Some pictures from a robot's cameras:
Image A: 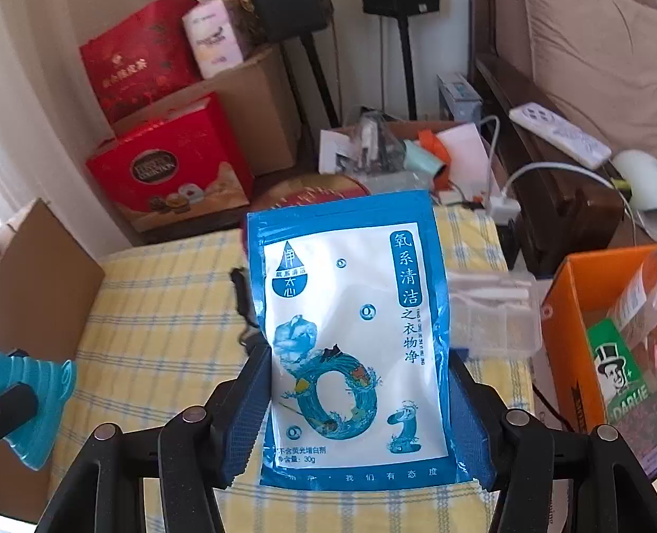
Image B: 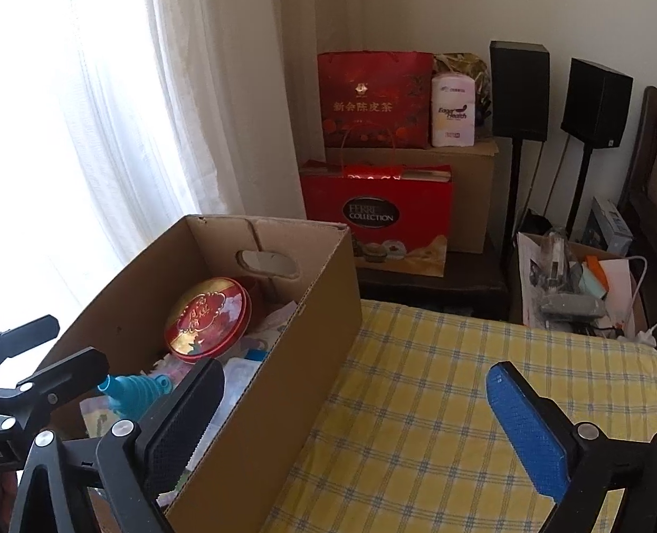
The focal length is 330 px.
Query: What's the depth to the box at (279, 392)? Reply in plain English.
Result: About 23.6cm.
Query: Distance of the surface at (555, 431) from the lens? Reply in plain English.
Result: About 5.8cm.
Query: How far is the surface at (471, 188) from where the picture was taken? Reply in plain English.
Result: I'd estimate 65.3cm.
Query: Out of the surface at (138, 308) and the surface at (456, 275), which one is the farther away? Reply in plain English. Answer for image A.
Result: The farther one is the surface at (138, 308).
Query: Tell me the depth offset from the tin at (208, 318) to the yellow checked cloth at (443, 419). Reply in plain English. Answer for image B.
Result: Depth difference is -4.6cm.
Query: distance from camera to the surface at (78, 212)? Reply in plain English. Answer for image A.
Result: Roughly 49.1cm from the viewpoint.
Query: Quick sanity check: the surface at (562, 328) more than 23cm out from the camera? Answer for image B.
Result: yes
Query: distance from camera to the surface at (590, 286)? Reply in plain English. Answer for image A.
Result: Looks like 24.2cm.
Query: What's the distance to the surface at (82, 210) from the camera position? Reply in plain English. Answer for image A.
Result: The camera is 49.9cm from the surface at (82, 210).
